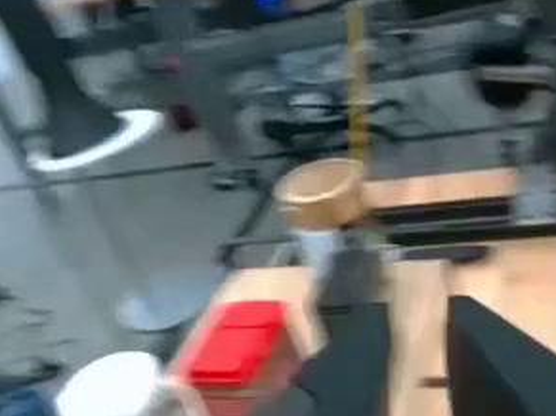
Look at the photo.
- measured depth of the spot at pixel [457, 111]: 2.9 m
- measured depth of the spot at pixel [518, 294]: 0.6 m
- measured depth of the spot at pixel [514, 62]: 0.4 m
